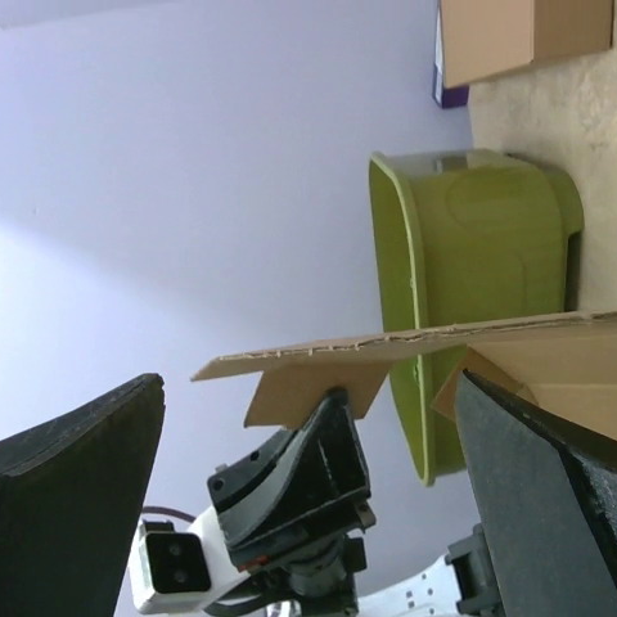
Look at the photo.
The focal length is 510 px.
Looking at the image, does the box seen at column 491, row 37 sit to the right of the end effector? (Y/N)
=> Y
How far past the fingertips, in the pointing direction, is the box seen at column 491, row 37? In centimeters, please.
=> about 41.1 cm
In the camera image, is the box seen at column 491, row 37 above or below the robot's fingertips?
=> above
